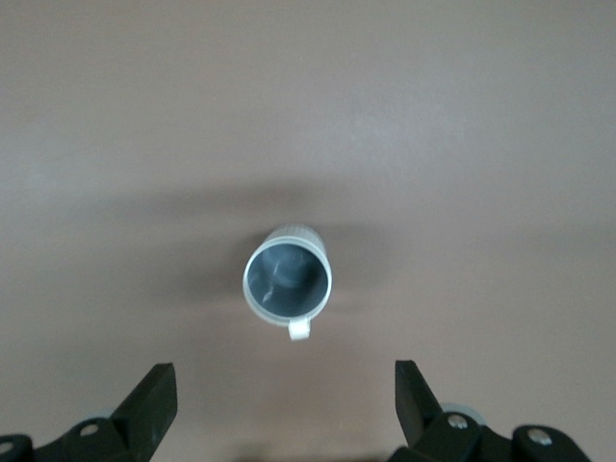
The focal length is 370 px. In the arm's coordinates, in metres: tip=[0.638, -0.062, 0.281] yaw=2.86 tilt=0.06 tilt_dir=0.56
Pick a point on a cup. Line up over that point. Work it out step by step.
Cup: at (287, 274)
Where the gripper would land: (308, 246)
Error right in the image ≈ -0.025 m
Error up in the image ≈ -0.033 m
Image right, in the arm's axes = (cos(yaw), sin(yaw)) = (cos(2.86), sin(2.86)) = (-0.961, 0.278)
Image up, in the arm's axes = (-sin(yaw), cos(yaw)) = (-0.278, -0.961)
Move = error right × image right + error up × image up = -0.025 × (-0.961, 0.278) + (-0.033) × (-0.278, -0.961) = (0.033, 0.025) m
New position = tip + move = (0.638, -0.062) + (0.033, 0.025) = (0.671, -0.037) m
Distance to move = √(0.033² + 0.025²) = 0.041 m
Already lined up (within 0.02 m)? 0.041 ≥ 0.02, so no
